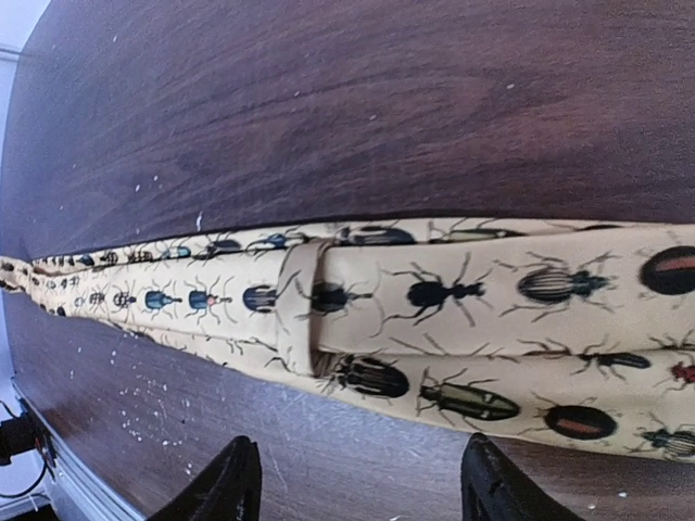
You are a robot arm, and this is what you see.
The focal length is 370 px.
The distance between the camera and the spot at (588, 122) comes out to 8.9 centimetres.
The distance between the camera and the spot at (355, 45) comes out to 12.2 centimetres.
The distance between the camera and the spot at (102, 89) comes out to 22.4 centimetres.
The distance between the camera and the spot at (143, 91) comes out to 19.0 centimetres.
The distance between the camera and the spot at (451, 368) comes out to 10.5 centimetres.
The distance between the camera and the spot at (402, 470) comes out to 12.3 centimetres.
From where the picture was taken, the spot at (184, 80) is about 17.0 centimetres away.
